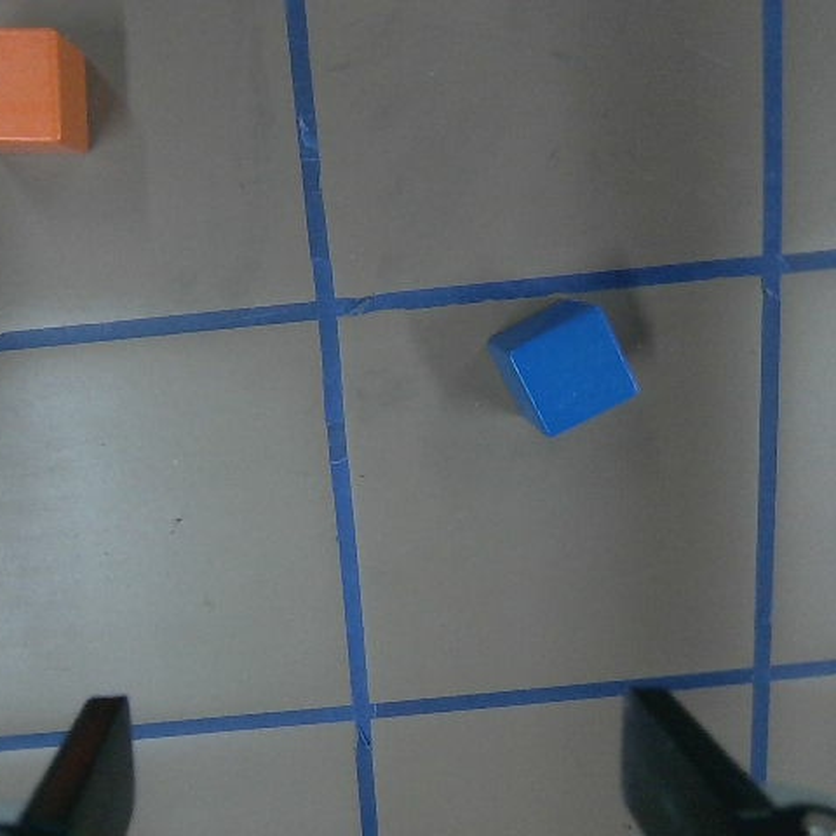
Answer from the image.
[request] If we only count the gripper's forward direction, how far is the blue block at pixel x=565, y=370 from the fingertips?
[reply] 9.2 inches
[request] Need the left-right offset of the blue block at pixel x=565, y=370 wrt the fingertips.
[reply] Right 4.3 inches
